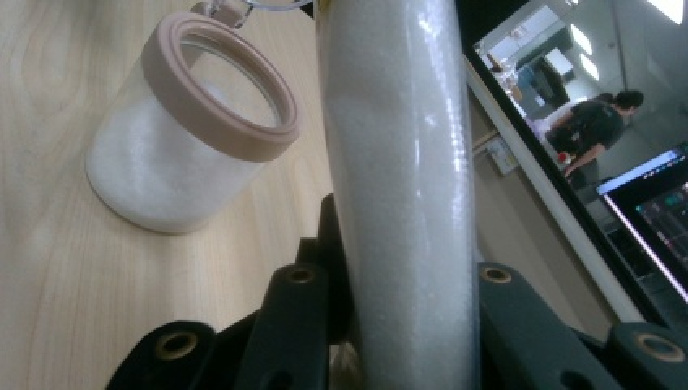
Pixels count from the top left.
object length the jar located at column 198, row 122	0.113m
